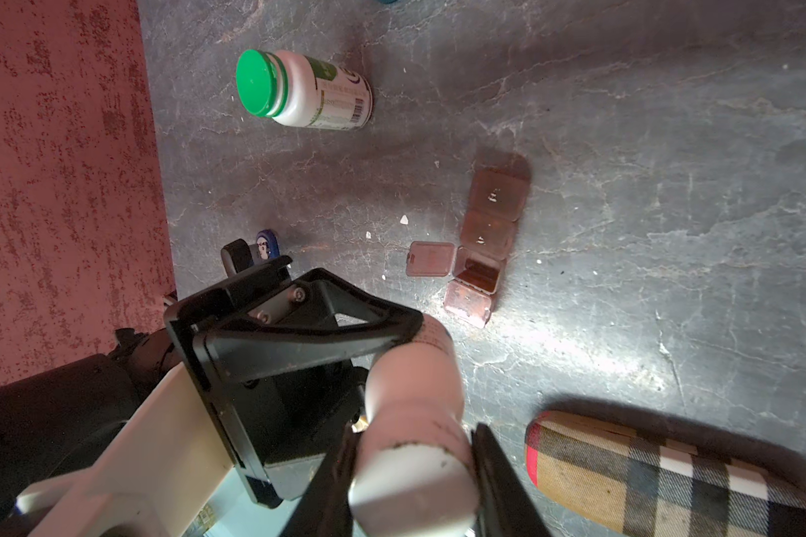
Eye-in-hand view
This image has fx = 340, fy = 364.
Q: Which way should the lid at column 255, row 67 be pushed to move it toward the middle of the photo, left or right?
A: Right
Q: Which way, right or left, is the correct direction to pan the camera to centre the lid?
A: Left
